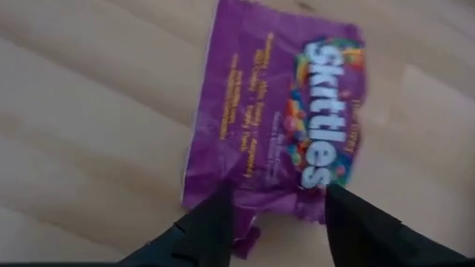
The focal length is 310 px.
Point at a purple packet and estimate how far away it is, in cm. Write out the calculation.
Pixel: (276, 137)
Edges: (257, 237), (298, 15)
Size in pixels = √((298 - 257)² + (237 - 15)²) = 226 px
Actual size ≈ 9.1 cm
Distance from the camera = focal length × actual size / size in pixels = 310 × 9.1 / 226 = 12.5 cm
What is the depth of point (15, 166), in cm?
10.2
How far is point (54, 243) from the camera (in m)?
0.102
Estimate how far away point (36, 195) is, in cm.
10.2
